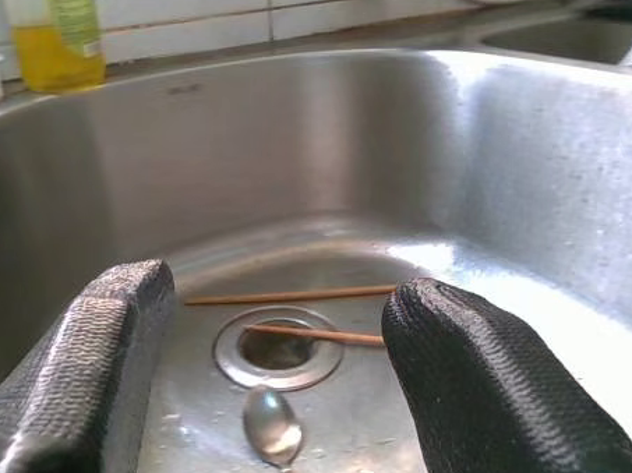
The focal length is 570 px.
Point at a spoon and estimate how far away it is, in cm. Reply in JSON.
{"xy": [272, 427], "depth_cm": 37.5}
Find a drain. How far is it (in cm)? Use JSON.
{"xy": [254, 357], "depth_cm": 44.4}
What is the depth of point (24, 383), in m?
0.063
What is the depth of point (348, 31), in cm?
58.3
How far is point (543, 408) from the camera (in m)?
0.061
